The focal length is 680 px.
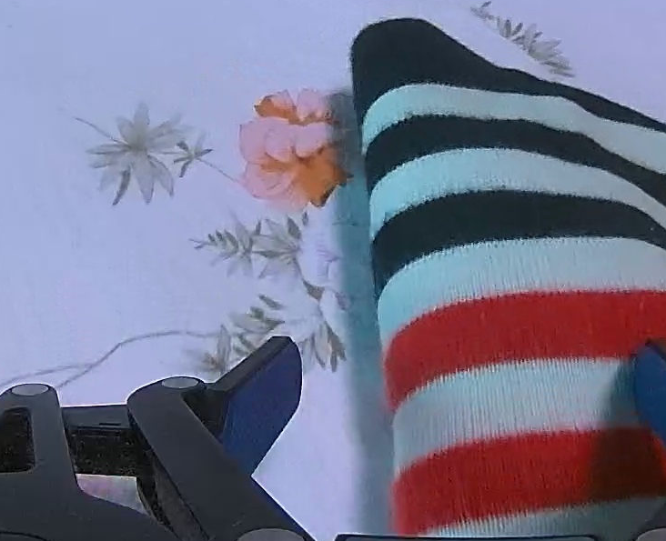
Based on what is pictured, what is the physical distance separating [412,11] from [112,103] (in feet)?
0.535

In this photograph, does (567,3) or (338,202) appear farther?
(567,3)

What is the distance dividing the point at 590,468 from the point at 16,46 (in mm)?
297

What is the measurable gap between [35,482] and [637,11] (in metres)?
0.411

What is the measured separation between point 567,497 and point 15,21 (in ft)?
1.042

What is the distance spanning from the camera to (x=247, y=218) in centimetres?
24.9

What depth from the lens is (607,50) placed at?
1.116ft

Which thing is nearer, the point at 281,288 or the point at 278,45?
the point at 281,288

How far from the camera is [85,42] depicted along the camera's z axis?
29.6 centimetres

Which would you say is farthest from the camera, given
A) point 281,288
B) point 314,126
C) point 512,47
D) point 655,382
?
point 512,47

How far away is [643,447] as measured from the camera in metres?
0.130

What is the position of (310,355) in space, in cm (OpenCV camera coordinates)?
(-0.8, 2.7, 22.0)

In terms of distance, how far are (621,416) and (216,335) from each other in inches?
5.17

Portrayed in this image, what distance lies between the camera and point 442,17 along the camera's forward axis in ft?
1.104

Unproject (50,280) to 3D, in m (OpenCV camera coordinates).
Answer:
(-0.099, 0.006, 0.223)

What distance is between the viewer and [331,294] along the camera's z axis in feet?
0.768

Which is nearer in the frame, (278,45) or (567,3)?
(278,45)

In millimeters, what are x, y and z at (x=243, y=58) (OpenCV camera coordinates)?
(-43, -95, 301)

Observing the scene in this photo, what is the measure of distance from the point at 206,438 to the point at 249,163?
0.185 metres

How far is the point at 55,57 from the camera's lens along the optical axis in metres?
0.288

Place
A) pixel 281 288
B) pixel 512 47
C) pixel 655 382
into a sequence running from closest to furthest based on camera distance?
pixel 655 382 → pixel 281 288 → pixel 512 47

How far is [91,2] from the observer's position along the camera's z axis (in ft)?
1.033

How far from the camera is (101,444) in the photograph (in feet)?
0.322
